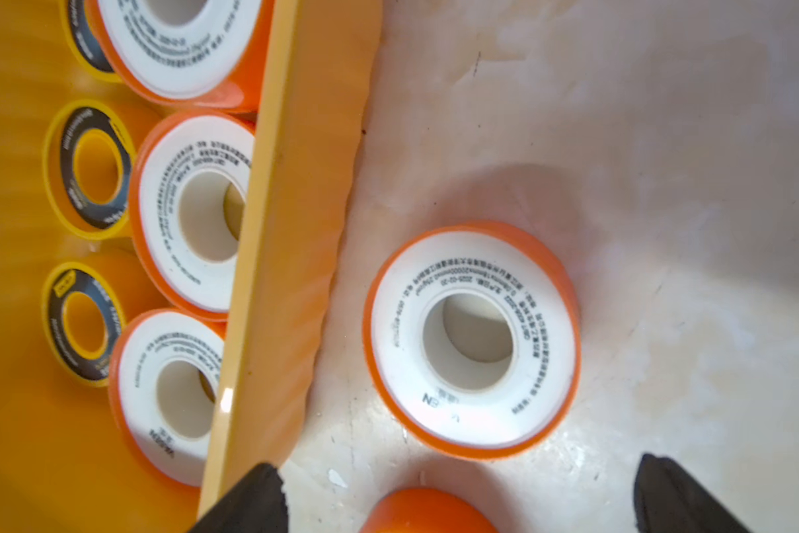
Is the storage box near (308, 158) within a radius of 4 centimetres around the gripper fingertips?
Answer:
No
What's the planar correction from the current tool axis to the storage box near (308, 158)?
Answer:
4.5 centimetres to the left; 5.0 centimetres up
